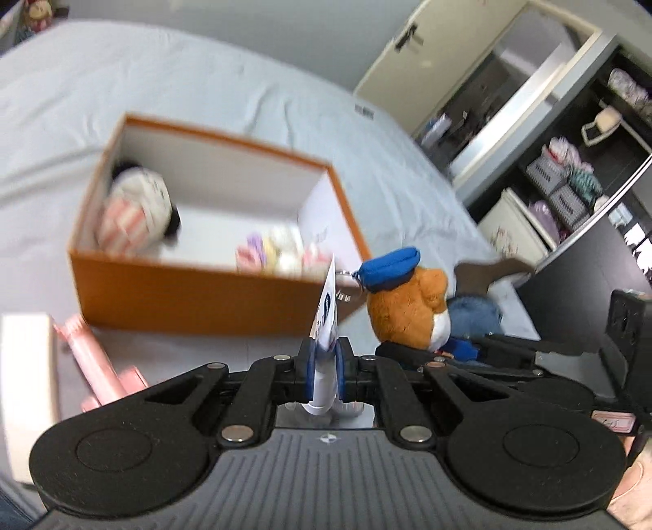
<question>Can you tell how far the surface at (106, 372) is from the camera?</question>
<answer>It's roughly 0.20 m from the lens.</answer>
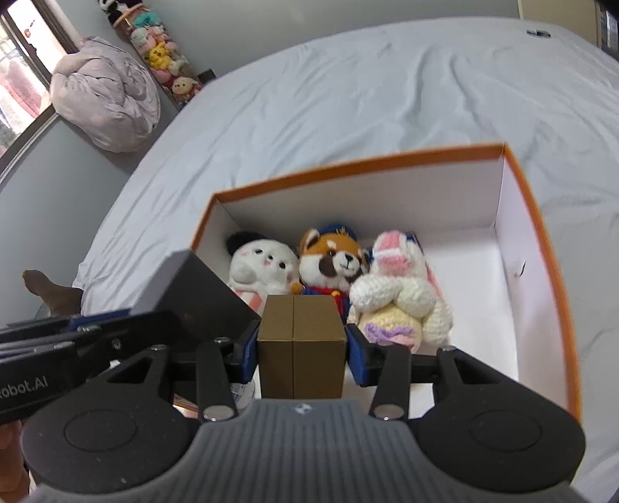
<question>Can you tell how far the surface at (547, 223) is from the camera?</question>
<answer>It's roughly 0.24 m from the lens.</answer>
